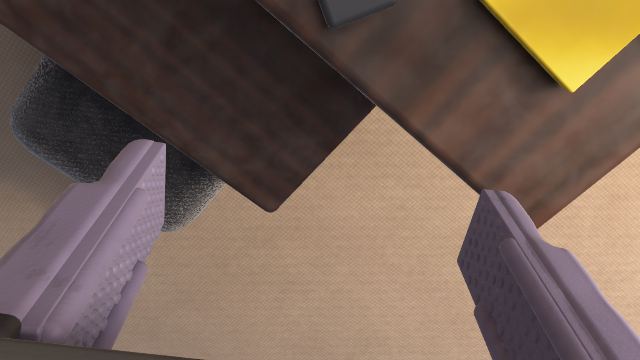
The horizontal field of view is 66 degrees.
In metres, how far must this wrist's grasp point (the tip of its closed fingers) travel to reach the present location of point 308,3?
0.356

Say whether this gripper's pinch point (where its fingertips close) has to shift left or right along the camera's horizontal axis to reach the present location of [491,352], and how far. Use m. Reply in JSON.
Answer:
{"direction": "right", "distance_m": 0.043}

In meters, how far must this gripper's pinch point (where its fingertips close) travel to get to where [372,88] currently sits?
0.368

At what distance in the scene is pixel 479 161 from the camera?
1.778 ft

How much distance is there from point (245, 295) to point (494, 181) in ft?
3.946

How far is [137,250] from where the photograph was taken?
0.420 ft

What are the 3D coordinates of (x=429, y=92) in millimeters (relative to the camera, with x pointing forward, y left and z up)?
(505, -112, 90)

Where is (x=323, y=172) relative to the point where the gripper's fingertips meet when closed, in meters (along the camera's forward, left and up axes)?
(1.253, -0.010, 0.029)

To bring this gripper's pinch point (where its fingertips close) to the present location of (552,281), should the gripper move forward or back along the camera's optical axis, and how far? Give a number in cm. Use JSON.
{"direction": "back", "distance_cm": 4.1}

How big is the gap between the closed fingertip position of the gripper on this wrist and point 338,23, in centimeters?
33.5

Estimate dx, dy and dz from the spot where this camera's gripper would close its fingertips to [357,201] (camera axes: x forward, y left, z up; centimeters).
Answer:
(129.8, -11.0, -5.5)

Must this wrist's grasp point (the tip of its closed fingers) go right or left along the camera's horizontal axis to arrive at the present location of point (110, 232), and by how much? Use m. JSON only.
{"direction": "left", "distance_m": 0.044}

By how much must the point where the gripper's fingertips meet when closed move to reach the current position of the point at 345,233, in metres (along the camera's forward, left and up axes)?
(1.350, -0.077, -0.155)

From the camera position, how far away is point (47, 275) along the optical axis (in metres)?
0.086

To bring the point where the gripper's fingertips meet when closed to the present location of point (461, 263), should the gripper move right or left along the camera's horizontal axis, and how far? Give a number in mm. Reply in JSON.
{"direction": "right", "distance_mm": 45}

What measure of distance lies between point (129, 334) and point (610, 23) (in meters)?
1.671

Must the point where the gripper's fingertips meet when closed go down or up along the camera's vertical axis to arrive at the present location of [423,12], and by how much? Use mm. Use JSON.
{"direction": "up", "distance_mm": 167}

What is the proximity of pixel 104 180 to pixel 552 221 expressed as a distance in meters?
1.573

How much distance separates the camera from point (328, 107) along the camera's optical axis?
2.466 ft

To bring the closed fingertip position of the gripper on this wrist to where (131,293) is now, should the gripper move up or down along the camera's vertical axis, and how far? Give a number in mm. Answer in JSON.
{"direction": "down", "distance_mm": 20}
